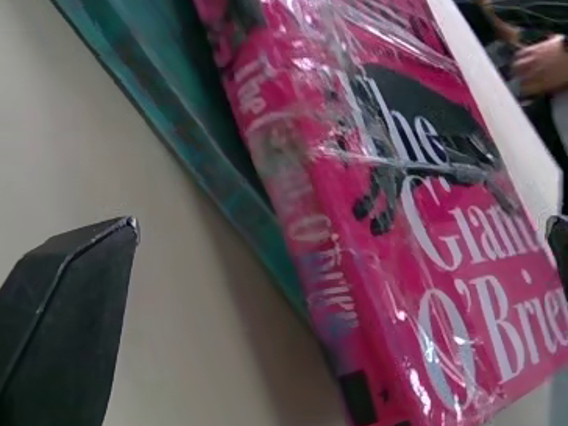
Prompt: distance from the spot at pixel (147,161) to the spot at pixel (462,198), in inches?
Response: 5.0

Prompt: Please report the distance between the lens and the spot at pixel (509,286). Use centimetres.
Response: 24.4

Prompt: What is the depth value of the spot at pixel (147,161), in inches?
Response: 8.0

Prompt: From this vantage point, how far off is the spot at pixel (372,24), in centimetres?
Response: 26.6

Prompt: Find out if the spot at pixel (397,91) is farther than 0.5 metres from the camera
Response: No.

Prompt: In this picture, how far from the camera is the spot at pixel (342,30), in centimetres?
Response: 24.2

